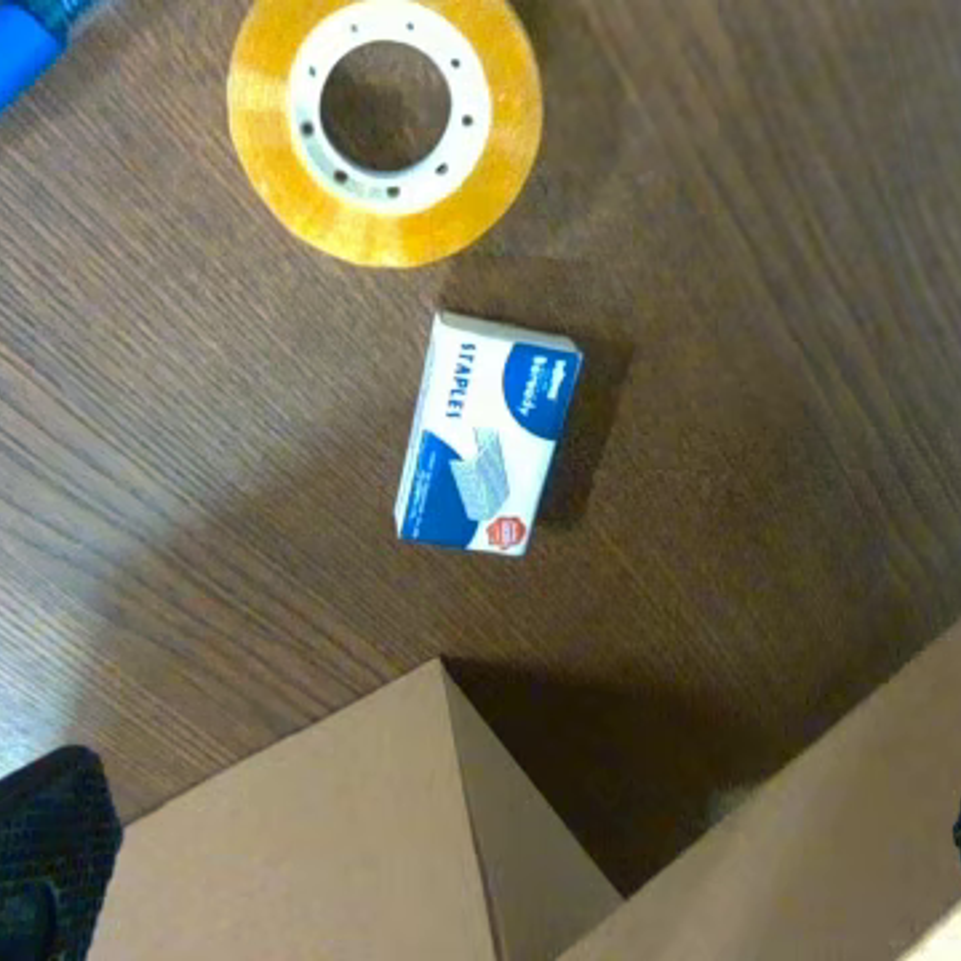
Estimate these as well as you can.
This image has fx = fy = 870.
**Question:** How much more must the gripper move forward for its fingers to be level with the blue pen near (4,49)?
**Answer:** Something like 9.3 centimetres.

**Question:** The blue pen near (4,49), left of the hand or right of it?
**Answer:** Left, judging by the image.

